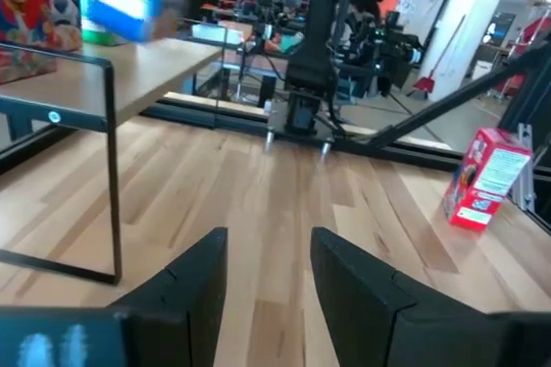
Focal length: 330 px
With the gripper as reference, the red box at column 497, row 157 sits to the right.
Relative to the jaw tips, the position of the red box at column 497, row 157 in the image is higher.
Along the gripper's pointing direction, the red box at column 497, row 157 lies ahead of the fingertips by 0.292 m.
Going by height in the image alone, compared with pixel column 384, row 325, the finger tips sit higher.
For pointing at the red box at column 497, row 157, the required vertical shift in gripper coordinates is down.
